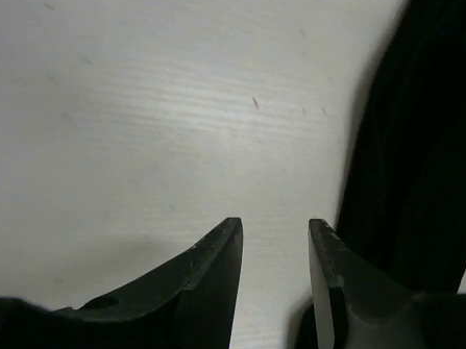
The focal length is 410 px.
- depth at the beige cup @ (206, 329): No beige cup in view
- black fabric pixel: (461, 115)
